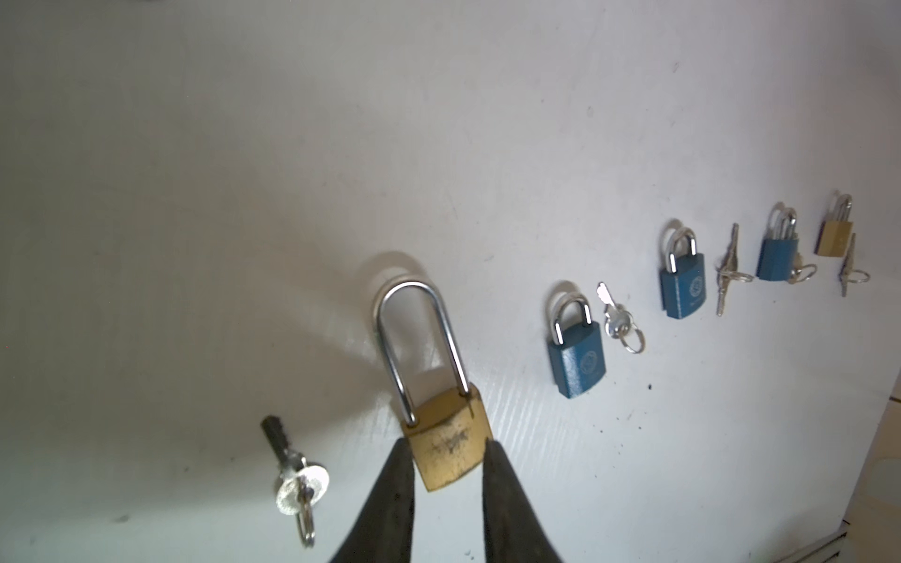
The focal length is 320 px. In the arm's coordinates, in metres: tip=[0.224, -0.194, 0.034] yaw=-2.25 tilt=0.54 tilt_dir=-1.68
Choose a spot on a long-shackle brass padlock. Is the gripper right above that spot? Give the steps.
Long-shackle brass padlock: at (446, 434)
Where the gripper would land: (424, 429)
Error right in the image ≈ 0.008 m
Error up in the image ≈ -0.003 m
Image right, in the arm's axes = (cos(yaw), sin(yaw)) = (cos(-2.25), sin(-2.25)) = (-0.628, -0.778)
Image up, in the arm's axes = (-sin(yaw), cos(yaw)) = (0.778, -0.628)
Move = error right * image right + error up * image up = 0.008 * (-0.628, -0.778) + (-0.003) * (0.778, -0.628) = (-0.007, -0.004) m
New position = tip + move = (0.224, -0.194) + (-0.007, -0.004) = (0.217, -0.198) m
Distance to move = sqrt((-0.007)^2 + (-0.004)^2) = 0.008 m
Lined up (within 0.02 m)? 0.008 < 0.02, so yes
